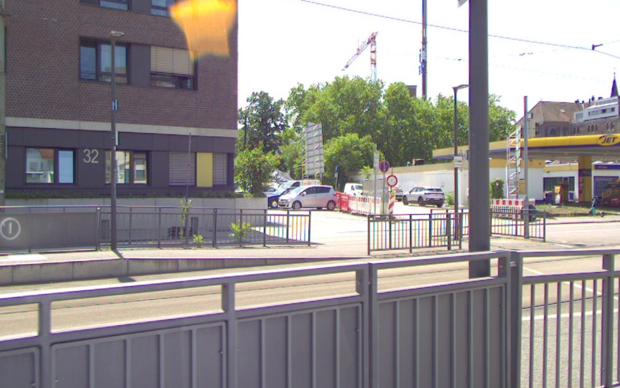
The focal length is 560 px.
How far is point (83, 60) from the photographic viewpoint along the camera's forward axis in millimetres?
25139

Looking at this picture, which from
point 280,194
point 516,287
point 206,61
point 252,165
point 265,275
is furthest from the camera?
point 280,194

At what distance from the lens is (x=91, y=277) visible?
9472 mm

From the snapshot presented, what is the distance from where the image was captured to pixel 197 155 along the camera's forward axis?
927 inches

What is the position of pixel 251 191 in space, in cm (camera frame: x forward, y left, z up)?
(2432, 261, 10)

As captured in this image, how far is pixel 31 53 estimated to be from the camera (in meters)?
19.6

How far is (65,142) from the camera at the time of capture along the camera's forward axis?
67.2ft

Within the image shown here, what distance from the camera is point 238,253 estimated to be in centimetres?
1150

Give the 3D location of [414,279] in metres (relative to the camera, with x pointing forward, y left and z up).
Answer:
(9.61, -1.74, -1.37)

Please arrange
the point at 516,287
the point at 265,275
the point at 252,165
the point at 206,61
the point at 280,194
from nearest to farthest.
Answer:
1. the point at 516,287
2. the point at 265,275
3. the point at 206,61
4. the point at 252,165
5. the point at 280,194

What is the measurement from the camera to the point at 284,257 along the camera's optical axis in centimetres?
1212

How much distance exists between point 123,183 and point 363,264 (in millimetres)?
13487

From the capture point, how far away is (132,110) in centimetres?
2182

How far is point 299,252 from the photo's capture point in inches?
488

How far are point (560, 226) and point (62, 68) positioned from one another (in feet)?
64.8

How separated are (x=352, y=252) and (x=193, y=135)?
1240 centimetres

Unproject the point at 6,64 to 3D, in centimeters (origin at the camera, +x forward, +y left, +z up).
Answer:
(1919, 1107, 454)

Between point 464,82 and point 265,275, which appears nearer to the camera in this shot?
point 464,82

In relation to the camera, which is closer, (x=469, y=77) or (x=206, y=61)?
(x=469, y=77)

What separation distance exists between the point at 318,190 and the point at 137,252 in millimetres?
26260

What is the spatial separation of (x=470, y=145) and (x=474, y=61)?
43 centimetres

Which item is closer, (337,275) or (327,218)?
(337,275)

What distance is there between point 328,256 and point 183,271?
368 centimetres
